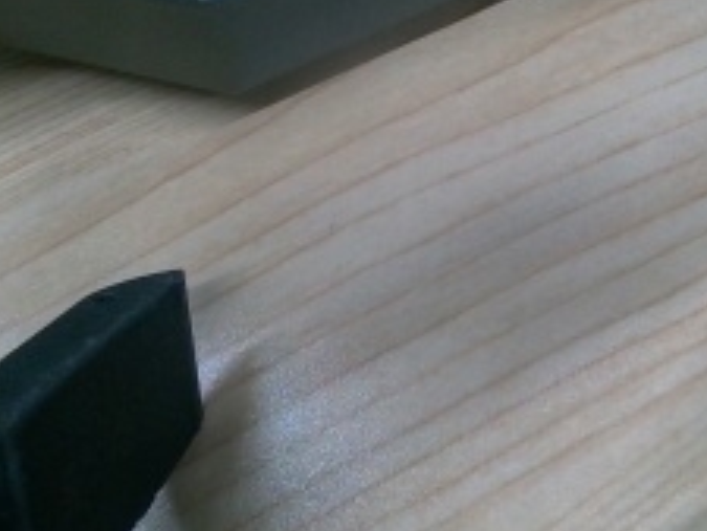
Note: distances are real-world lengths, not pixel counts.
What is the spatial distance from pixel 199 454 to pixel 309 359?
0.039 ft

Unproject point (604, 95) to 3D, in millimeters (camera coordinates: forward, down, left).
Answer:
(74, -19, -28)

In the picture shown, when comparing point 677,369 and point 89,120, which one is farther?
point 89,120

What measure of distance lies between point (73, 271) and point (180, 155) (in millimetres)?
16

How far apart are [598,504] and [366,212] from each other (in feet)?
0.11

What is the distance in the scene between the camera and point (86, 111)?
0.266 ft

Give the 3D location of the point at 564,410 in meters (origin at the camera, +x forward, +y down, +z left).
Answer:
(0.057, 0.012, -0.018)

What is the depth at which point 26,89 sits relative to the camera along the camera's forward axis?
0.275 feet

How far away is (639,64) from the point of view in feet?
0.25

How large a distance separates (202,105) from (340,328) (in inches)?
1.29

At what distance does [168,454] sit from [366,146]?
0.127 feet

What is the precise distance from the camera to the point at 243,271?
67 mm

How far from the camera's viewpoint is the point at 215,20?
6.3 centimetres

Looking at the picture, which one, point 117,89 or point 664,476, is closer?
point 664,476

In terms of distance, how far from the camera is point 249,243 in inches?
2.72

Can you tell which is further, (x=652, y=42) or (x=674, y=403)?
(x=652, y=42)

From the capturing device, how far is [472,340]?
61mm

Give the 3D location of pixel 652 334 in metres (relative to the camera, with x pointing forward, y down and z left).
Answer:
(0.059, 0.006, -0.027)

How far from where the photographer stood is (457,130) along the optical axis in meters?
0.07

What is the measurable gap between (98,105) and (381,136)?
0.03m

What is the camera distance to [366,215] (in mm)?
69
